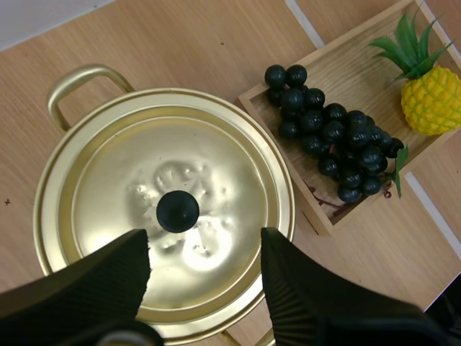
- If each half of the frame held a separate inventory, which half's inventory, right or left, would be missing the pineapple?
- Left.
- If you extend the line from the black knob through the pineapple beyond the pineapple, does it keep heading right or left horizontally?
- Right.
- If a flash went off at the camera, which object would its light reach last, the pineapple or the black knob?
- The pineapple.
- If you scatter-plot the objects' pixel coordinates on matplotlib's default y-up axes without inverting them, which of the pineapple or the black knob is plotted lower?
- The pineapple.
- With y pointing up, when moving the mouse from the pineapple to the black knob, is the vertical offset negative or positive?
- Negative.
